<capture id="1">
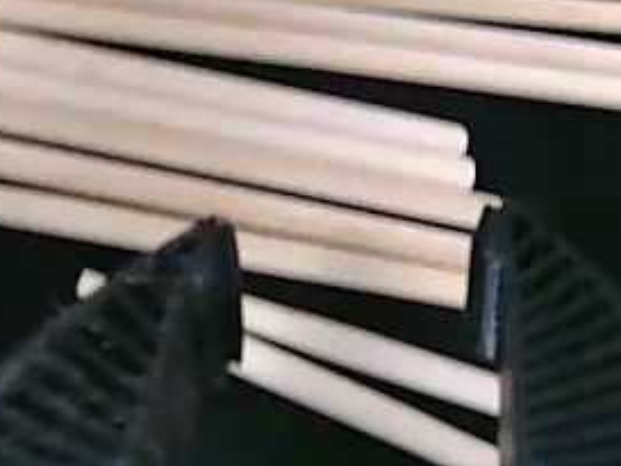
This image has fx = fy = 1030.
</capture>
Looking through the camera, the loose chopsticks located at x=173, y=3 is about 17cm away.
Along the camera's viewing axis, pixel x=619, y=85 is 18cm out.
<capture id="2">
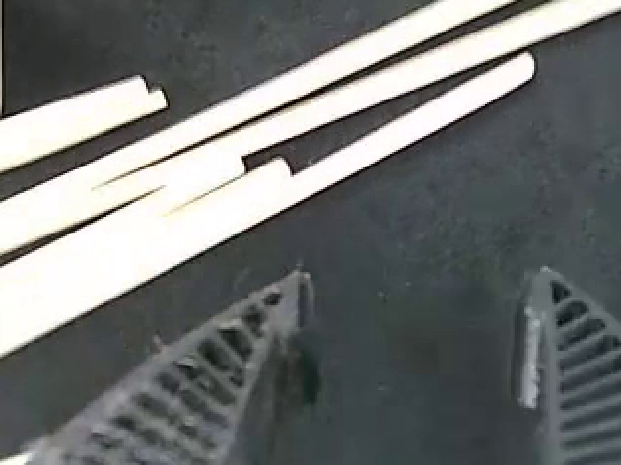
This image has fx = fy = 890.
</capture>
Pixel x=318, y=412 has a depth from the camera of 19cm.
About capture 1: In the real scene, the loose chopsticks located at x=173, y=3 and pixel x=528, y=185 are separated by 7cm, point to point.
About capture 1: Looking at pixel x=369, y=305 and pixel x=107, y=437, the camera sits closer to pixel x=107, y=437.
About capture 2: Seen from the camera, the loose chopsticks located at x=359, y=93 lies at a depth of 21cm.
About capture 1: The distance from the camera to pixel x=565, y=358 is 11cm.
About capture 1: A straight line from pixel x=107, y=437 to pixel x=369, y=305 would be 7cm long.
